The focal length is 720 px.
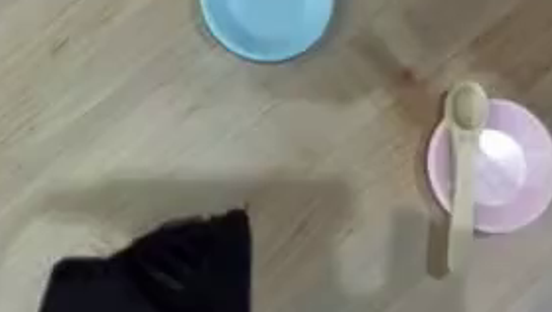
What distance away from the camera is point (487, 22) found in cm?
45.2

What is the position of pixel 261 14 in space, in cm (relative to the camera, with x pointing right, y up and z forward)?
(-0.9, 8.4, 43.1)

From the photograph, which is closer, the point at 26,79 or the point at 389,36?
the point at 26,79

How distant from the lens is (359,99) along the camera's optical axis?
43.5 centimetres

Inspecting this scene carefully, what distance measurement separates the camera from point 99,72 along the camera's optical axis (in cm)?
41.8

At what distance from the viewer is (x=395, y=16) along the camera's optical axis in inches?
17.53

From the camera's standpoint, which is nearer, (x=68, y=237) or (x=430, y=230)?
(x=68, y=237)

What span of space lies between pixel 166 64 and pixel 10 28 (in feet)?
0.30

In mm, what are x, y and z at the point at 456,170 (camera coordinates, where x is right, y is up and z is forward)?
(106, -9, 426)

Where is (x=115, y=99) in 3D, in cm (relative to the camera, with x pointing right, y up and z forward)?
(-9.4, 3.3, 41.6)

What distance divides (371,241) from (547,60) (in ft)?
0.52

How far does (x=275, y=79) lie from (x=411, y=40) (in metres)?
0.09

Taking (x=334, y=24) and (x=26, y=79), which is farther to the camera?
(x=334, y=24)

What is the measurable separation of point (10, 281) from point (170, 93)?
0.14m

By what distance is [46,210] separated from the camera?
1.319 ft

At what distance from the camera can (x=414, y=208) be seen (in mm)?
428

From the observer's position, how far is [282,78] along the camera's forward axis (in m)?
0.43

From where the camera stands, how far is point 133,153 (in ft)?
1.35

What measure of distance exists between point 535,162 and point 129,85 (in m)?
0.24

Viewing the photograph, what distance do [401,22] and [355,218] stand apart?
124mm

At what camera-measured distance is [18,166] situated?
0.40 meters
